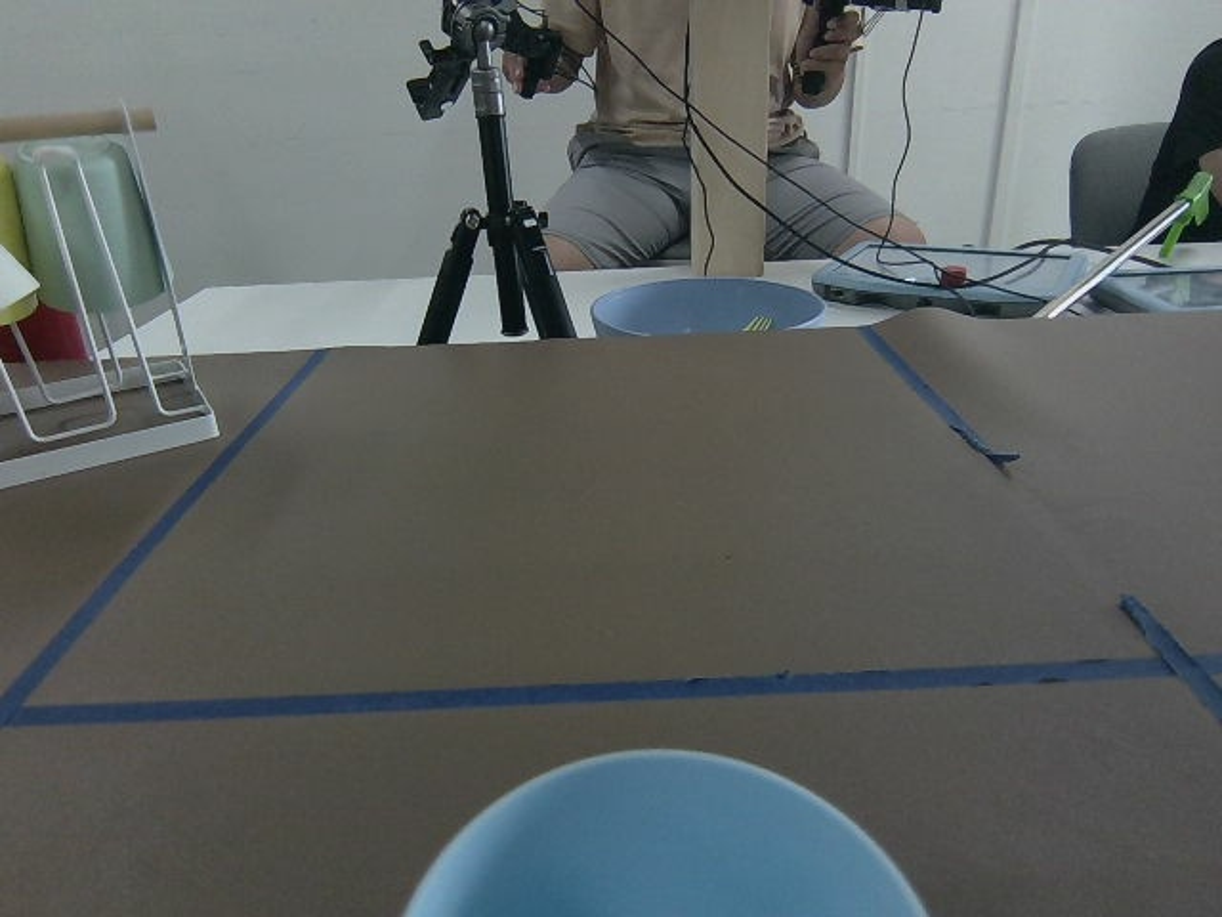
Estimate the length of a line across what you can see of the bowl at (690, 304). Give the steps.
Physical size ≈ 19.7 cm
Opposite edges: (592, 310), (821, 300)
Size in the image = √((821 − 592)² + (310 − 300)²) = 229 px
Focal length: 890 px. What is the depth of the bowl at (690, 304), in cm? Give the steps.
Distance from the camera = focal length × physical size / size in the image = 890 × 19.7 / 229 = 76.6 cm
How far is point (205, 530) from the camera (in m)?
0.417
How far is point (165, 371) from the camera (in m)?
0.608
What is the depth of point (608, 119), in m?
1.600
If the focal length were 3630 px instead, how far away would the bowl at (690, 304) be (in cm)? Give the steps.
Distance from the camera = focal length × physical size / size in the image = 3630 × 19.7 / 229 = 312.3 cm
